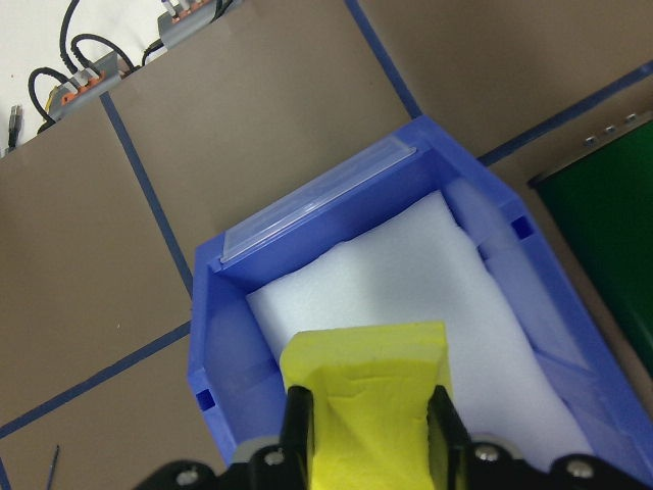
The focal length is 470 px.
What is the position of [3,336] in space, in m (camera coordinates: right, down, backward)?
(-0.312, 0.087, -0.449)

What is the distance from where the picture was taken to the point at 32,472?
42.9cm

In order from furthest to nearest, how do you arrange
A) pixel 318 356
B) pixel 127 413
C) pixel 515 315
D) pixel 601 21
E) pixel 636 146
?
pixel 127 413, pixel 601 21, pixel 515 315, pixel 636 146, pixel 318 356

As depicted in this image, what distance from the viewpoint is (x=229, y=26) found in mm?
435

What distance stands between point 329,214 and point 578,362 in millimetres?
178

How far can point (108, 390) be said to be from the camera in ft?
1.382

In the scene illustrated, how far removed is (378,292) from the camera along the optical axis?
0.355 metres

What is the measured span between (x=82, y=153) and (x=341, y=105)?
0.254 m

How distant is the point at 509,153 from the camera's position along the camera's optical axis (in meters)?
0.377

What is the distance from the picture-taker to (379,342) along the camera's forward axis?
0.164 metres

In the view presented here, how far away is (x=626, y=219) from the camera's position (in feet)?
0.956

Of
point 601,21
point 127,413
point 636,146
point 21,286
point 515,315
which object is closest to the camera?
point 636,146

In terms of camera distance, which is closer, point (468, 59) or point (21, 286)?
point (468, 59)

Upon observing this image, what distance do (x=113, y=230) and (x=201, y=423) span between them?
0.192 metres

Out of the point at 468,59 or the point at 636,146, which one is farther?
the point at 468,59

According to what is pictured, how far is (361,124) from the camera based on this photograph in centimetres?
40.1

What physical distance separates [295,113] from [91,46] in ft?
0.857

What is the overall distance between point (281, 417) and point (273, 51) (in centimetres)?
30.9

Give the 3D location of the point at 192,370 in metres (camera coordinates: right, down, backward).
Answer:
(-0.077, 0.070, -0.264)

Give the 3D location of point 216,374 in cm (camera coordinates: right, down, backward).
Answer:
(-6.6, 7.5, -27.4)

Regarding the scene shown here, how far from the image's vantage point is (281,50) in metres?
0.422

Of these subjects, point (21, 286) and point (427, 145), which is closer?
point (427, 145)

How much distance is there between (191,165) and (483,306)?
278mm
